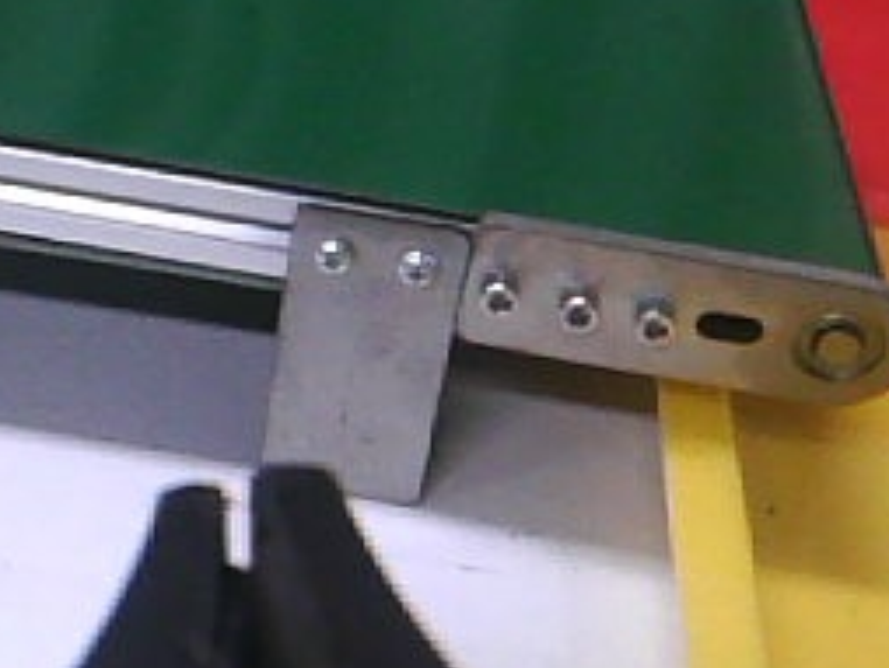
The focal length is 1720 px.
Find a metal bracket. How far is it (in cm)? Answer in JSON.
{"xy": [369, 306], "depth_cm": 32.7}
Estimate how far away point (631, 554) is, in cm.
34.5
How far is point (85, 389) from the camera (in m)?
0.37
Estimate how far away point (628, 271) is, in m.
0.31
